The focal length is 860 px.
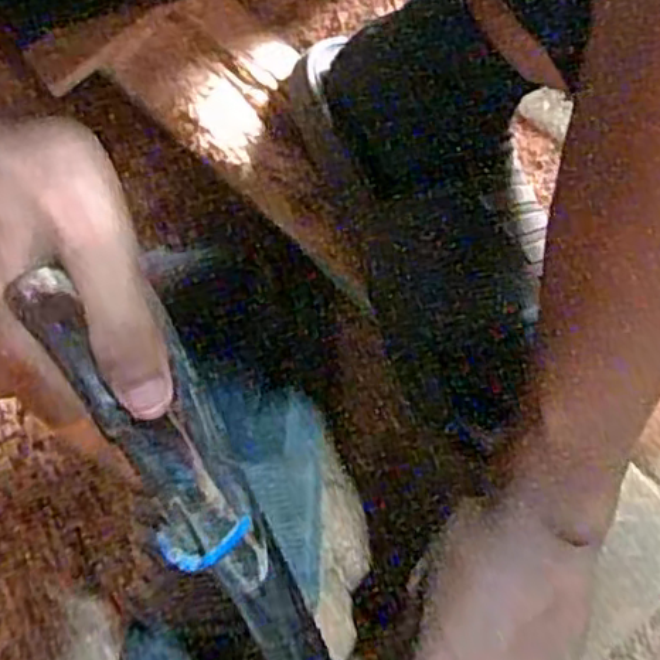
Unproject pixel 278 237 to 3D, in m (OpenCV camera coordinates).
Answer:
(-0.029, -0.054, 0.497)

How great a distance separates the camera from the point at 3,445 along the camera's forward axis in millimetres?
537

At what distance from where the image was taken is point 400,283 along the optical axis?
466mm

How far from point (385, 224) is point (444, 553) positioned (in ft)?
0.604

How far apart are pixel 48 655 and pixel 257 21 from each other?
1.319 feet

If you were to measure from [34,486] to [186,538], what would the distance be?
258 millimetres

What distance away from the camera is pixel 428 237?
1.497 ft

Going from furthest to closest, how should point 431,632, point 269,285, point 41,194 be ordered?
1. point 269,285
2. point 431,632
3. point 41,194

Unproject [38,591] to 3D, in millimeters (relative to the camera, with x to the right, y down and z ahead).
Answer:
(-167, 148, 534)

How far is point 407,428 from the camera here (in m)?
0.456

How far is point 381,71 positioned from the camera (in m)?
0.462

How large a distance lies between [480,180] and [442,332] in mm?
82

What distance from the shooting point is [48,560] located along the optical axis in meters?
0.535

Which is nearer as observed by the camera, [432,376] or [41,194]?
[41,194]

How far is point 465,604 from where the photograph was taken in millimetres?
355

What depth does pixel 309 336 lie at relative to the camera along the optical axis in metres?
0.492

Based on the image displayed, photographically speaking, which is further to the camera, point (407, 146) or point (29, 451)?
point (29, 451)

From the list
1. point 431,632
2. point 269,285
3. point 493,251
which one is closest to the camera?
point 431,632

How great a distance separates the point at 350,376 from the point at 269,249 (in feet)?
0.283

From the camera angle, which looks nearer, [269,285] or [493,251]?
[493,251]

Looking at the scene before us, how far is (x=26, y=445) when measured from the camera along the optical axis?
21.20 inches

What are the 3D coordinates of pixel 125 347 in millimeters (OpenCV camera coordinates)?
(-63, 5, 277)

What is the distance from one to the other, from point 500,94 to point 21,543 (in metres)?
0.376
